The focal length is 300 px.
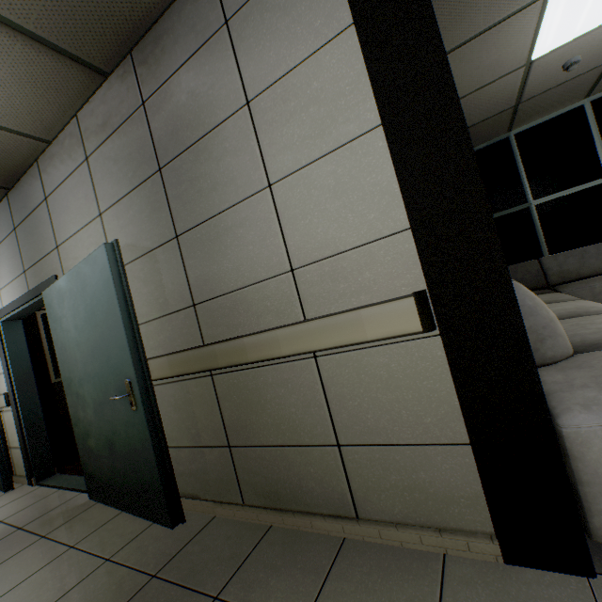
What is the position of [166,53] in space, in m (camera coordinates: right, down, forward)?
(-0.88, -1.61, 1.96)

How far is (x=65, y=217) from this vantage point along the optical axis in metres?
2.77

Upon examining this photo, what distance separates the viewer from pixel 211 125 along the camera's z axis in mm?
1832

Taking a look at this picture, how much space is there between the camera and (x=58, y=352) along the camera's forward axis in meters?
2.86

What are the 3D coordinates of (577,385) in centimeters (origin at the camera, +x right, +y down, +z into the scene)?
(119, 36, 130)

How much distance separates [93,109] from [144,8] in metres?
0.92

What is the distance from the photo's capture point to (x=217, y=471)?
2.09 m

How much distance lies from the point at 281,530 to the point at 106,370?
1.70 m

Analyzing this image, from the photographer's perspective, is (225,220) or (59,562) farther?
(59,562)

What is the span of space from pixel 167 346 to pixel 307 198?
4.90 feet

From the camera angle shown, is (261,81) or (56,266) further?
(56,266)

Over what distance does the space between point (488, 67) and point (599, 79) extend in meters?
2.33

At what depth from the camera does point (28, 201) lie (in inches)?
122

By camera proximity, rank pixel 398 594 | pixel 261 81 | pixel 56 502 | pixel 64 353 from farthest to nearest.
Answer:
1. pixel 56 502
2. pixel 64 353
3. pixel 261 81
4. pixel 398 594

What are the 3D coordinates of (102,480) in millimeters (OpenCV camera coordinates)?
(-1736, 1564, 2627)

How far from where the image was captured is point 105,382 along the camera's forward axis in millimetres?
2357

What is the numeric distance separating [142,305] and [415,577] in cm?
232

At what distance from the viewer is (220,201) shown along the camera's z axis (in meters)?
1.85

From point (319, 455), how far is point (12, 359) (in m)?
4.26

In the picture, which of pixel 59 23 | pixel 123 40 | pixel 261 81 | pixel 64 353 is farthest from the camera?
pixel 64 353

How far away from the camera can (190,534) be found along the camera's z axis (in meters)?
1.98

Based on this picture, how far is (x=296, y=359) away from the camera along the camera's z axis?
1691mm

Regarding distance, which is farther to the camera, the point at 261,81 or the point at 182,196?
the point at 182,196
